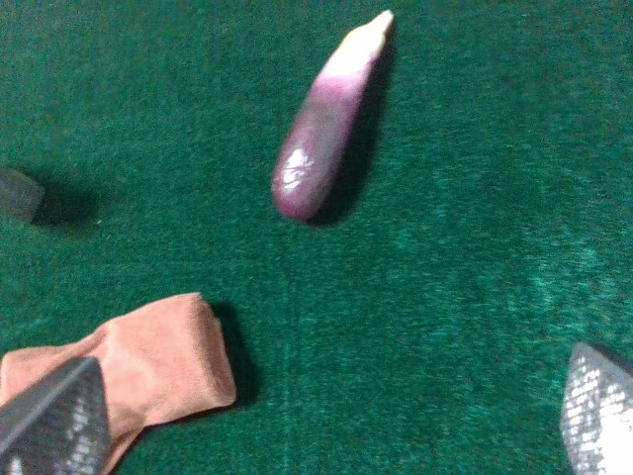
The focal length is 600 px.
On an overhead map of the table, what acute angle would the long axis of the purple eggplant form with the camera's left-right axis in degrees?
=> ~72 degrees.
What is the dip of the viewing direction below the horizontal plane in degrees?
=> ~75 degrees.
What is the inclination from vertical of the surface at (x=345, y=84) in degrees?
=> ~73 degrees.
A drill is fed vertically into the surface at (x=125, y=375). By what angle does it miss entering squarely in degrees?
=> ~14 degrees.
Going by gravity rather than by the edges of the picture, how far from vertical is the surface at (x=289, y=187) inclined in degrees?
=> ~67 degrees.
